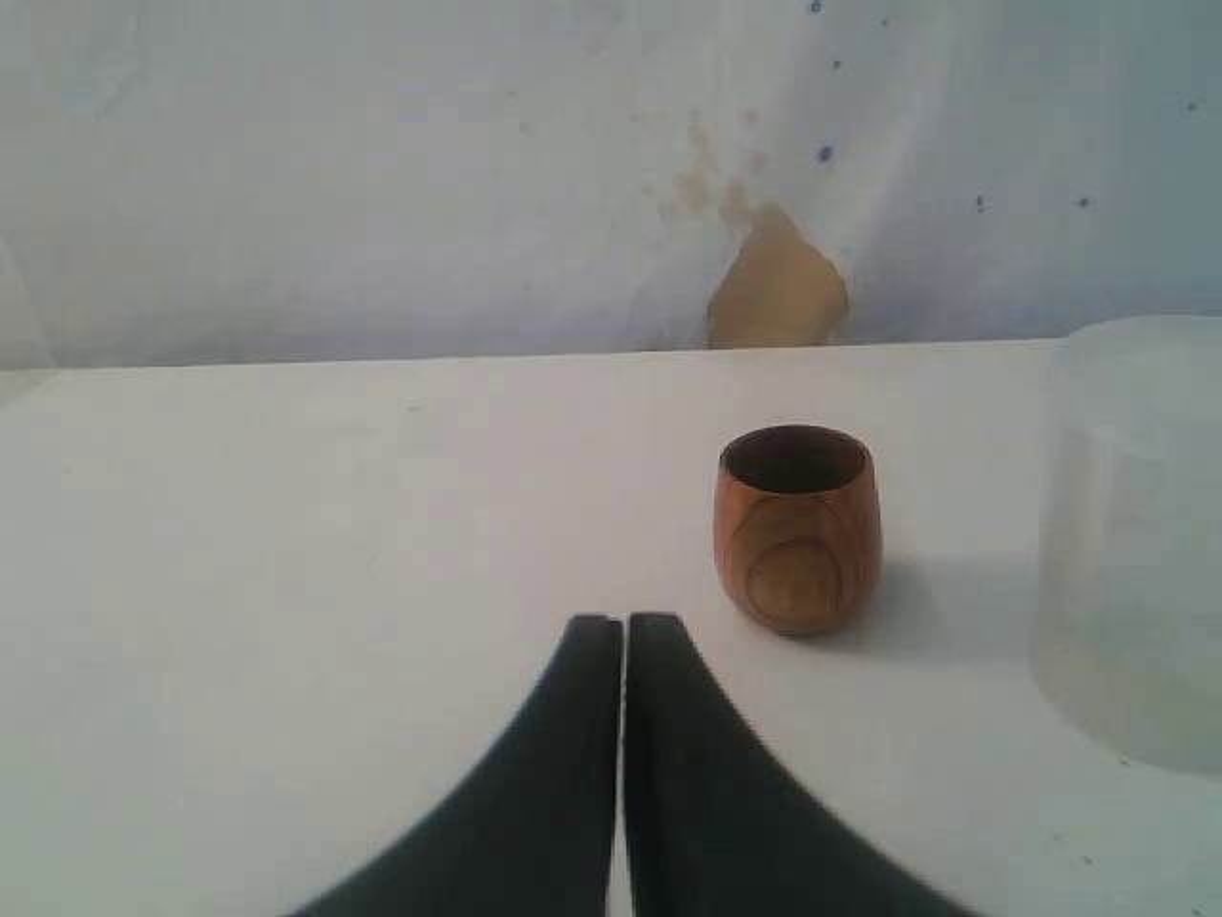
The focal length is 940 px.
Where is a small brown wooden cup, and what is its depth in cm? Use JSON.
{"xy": [795, 516], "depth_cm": 38.8}
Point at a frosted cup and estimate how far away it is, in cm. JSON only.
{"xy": [1127, 650], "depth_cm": 39.3}
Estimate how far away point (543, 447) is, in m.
0.617
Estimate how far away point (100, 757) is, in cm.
39.1
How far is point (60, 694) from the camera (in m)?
0.428
